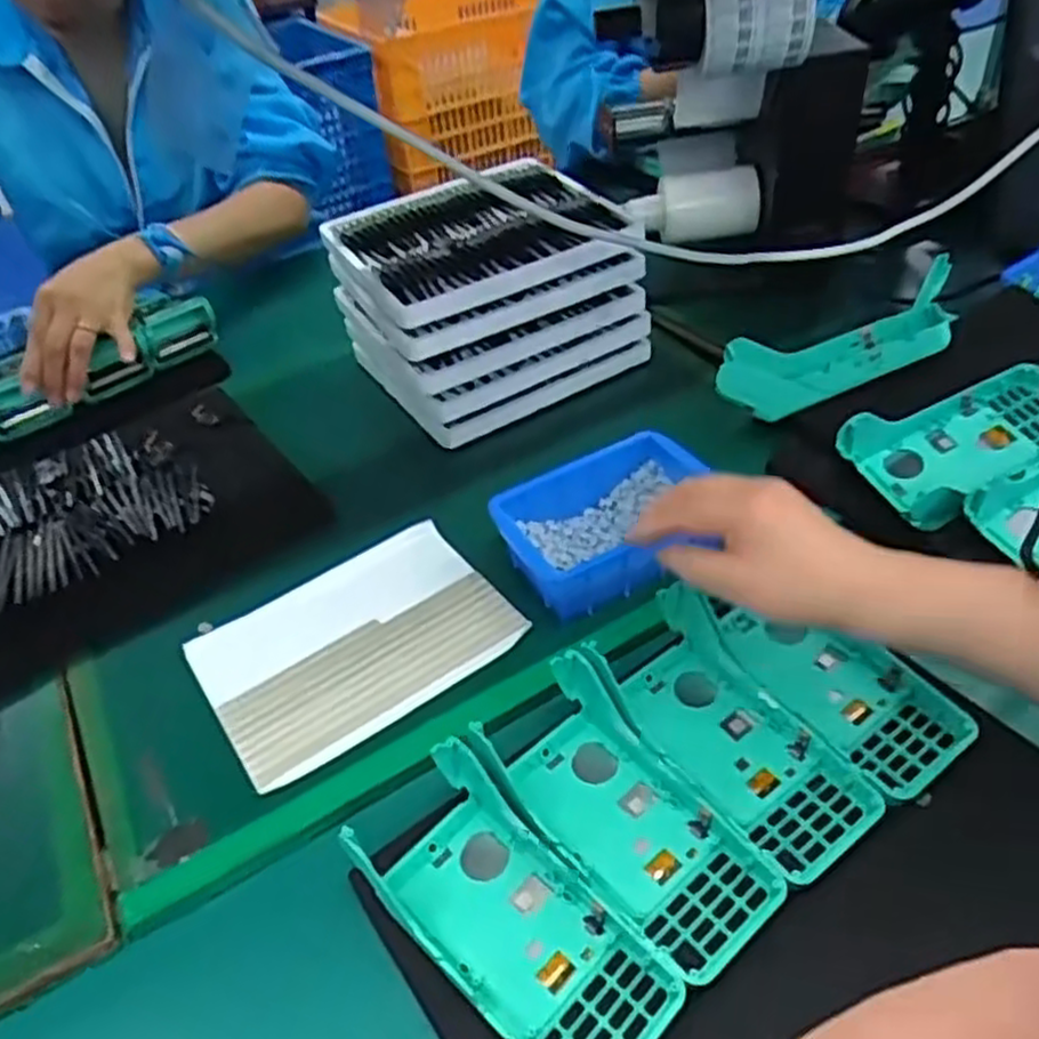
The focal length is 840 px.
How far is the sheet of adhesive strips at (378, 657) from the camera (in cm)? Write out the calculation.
Endpoints: (219, 724), (490, 583)
True size: about 21.3 cm
Apparent size = sqrt((490 - 219)^2 + (724 - 583)^2) = 305 px
Depth = focal length * true size / apparent size = 840 * 21.3 / 305 = 58.7 cm
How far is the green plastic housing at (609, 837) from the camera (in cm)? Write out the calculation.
Endpoints: (473, 723), (707, 985)
True size: about 18.9 cm
Apparent size = sqrt((707 - 473)^2 + (985 - 723)^2) = 351 px
Depth = focal length * true size / apparent size = 840 * 18.9 / 351 = 45.2 cm
